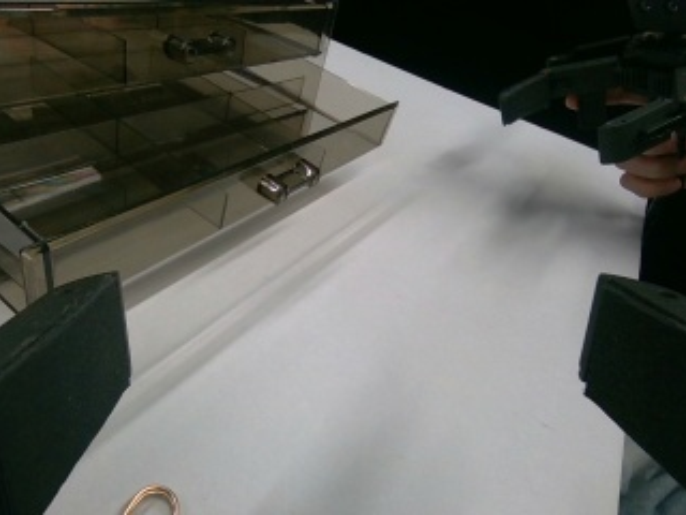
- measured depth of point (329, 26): 0.295 m
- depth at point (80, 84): 0.169 m
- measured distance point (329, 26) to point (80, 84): 0.174 m
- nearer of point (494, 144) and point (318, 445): point (318, 445)
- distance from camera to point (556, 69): 0.342 m
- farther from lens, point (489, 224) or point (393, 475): point (489, 224)
